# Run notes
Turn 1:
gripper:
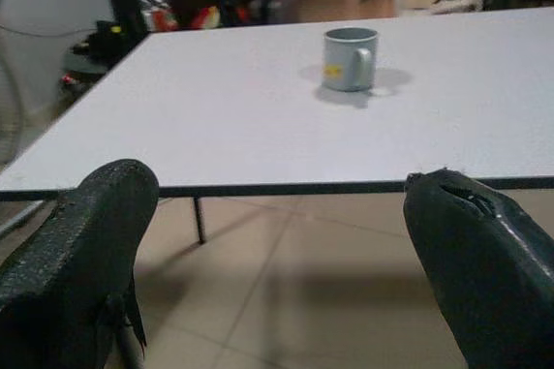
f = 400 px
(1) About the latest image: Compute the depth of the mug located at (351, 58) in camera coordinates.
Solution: approximately 49.9 centimetres
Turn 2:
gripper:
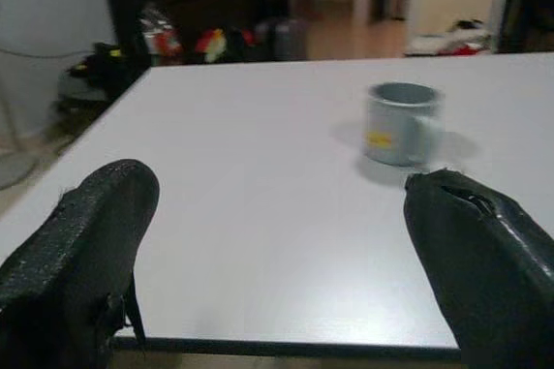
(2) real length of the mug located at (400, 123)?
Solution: approximately 9.4 centimetres
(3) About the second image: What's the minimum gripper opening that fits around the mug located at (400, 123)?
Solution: approximately 6.5 centimetres
